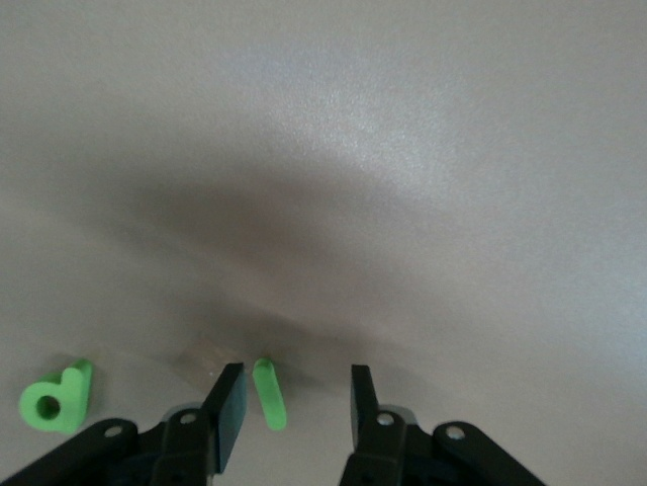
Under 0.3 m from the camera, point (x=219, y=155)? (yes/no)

yes

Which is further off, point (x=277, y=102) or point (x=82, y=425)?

Point (x=82, y=425) is more distant.

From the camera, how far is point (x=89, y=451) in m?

0.100 m or so.

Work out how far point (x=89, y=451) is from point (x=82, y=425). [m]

I'd say 0.098 m.

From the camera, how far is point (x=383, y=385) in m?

0.182 m, roughly.

